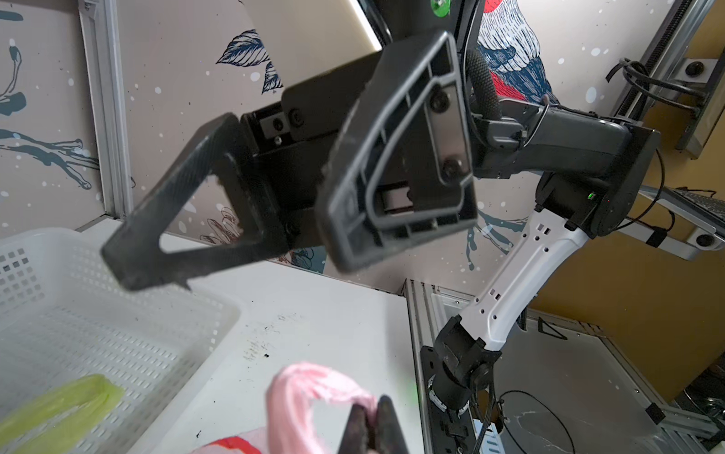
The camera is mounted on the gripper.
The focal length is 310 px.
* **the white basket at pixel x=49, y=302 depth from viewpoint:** 469 mm.
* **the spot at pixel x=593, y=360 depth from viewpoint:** 720 mm.
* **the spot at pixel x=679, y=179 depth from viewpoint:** 699 mm.
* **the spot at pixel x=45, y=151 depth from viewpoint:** 600 mm.
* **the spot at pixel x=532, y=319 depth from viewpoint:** 807 mm.
